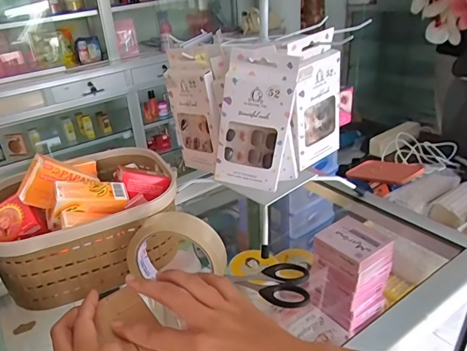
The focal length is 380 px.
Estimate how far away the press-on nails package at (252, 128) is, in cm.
39.0
